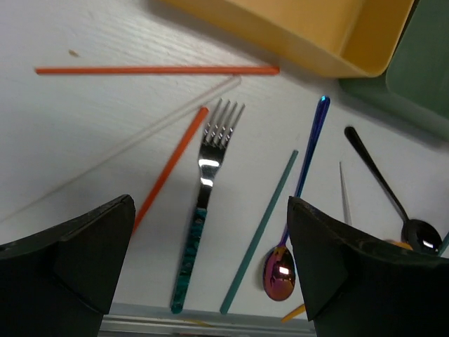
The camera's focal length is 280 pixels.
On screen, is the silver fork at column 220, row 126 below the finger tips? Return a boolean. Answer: False
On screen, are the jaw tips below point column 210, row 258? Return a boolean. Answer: False
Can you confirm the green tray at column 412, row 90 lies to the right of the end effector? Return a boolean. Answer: True
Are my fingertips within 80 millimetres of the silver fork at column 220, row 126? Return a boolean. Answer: False
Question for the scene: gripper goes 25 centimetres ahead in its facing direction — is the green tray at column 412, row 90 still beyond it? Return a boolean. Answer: False
